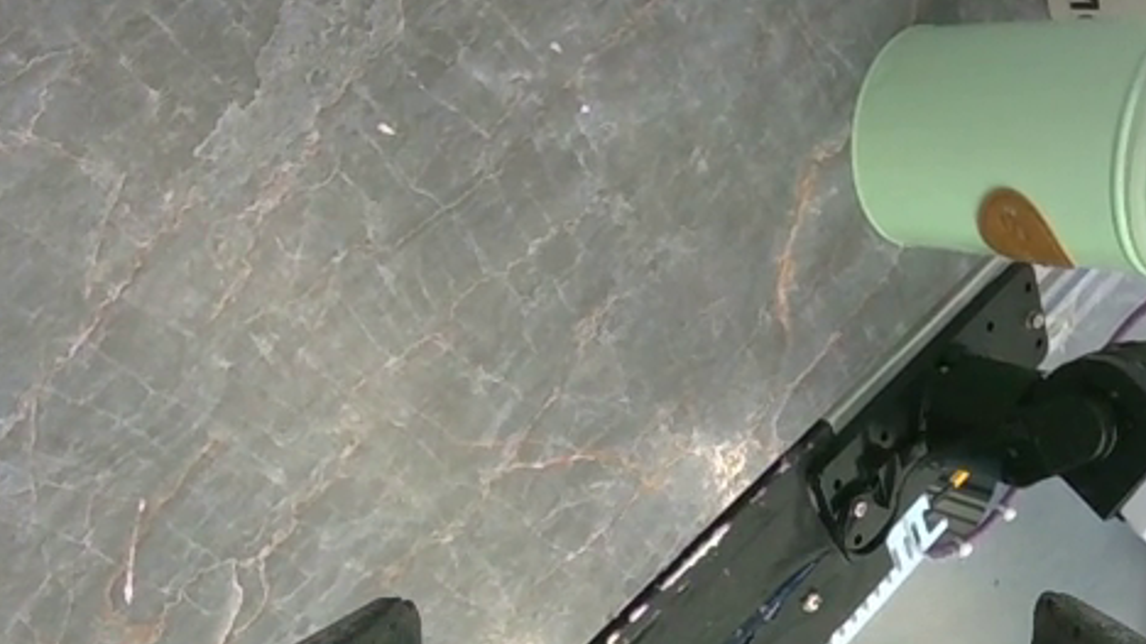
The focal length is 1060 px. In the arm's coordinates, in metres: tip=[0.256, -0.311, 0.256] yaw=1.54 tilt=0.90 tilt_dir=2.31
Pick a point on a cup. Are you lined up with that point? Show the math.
Cup: pixel (1017, 113)
Spot straight below the gripper: (186, 362)
Error right in the picture ~ 0.306 m
Error up in the picture ~ 0.074 m
Picture right, in the arm's axes = (cos(yaw), sin(yaw)) = (cos(1.54), sin(1.54)) = (0.031, 1.000)
Picture up, in the arm's axes = (-sin(yaw), cos(yaw)) = (-1.000, 0.031)
Move = error right * picture right + error up * picture up = 0.306 * (0.031, 1.000) + 0.074 * (-1.000, 0.031) = (-0.065, 0.308) m
Goal = tip + move = (0.256, -0.311) + (-0.065, 0.308) = (0.191, -0.003) m
Length of the move = sqrt((-0.065)**2 + 0.308**2) = 0.315 m
Lined up (within 0.02 m)? 0.315 >= 0.02, so no
